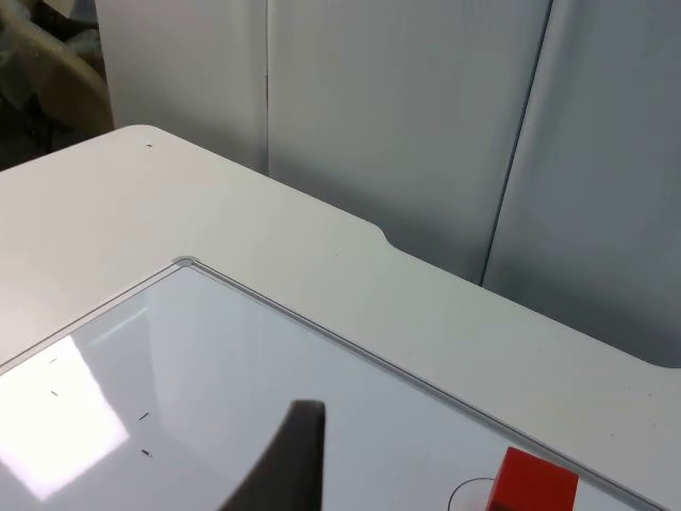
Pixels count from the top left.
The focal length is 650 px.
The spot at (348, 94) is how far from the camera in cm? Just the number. 86.9
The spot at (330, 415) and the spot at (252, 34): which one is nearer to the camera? spot at (330, 415)
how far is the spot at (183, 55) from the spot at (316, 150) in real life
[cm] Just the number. 27.9
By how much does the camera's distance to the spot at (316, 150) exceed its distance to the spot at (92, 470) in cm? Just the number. 42.5
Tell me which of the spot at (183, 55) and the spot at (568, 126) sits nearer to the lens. spot at (568, 126)
